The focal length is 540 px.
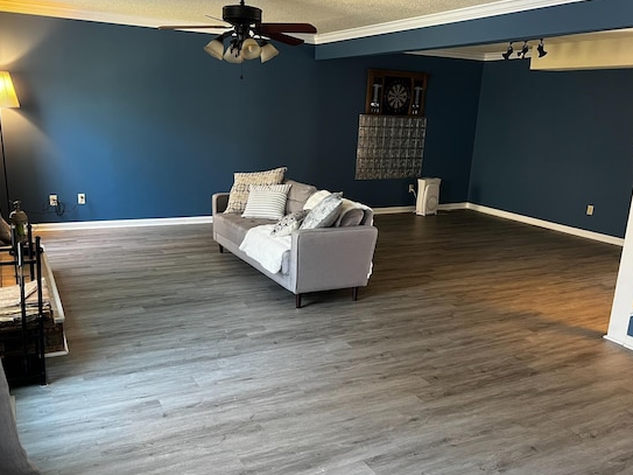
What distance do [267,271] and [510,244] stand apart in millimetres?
3553

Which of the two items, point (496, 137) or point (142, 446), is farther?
point (496, 137)

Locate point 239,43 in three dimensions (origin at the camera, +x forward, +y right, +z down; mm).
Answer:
(4118, -591, -1481)

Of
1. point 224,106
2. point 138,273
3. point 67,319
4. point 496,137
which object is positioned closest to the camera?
point 67,319

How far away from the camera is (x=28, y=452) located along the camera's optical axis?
2.29m

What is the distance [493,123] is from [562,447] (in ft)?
22.3

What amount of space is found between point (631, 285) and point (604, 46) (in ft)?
12.8

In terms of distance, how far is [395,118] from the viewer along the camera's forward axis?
26.5 feet

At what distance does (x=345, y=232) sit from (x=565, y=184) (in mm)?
4678

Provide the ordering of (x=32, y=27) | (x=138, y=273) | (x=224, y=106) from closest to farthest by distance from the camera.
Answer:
(x=138, y=273) → (x=32, y=27) → (x=224, y=106)

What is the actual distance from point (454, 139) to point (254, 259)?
17.1 feet

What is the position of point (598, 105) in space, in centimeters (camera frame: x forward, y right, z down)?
(711, 363, -170)

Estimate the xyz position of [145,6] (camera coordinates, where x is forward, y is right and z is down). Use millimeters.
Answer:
(5379, -1725, -2320)

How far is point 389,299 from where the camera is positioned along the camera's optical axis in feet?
14.9

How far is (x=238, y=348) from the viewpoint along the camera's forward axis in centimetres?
345

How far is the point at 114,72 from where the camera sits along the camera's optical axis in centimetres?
622

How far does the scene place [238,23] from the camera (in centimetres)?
405

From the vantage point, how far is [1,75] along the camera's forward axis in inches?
212

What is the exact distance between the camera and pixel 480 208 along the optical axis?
8.84 meters

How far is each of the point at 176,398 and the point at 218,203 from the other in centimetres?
313

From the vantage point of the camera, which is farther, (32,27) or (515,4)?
(32,27)

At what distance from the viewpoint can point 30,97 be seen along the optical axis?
5847 millimetres

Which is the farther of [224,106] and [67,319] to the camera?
[224,106]
